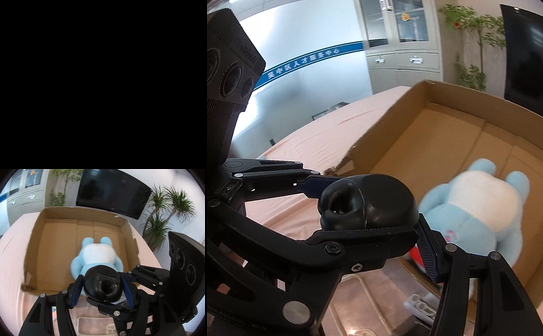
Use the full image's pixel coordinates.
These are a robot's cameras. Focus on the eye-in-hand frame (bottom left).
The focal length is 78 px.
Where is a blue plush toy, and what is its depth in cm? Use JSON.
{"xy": [98, 252], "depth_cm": 23.2}
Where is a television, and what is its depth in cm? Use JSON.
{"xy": [112, 192], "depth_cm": 78.5}
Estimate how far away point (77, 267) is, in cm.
24.4
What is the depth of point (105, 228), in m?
0.386
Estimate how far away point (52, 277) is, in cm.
22.6
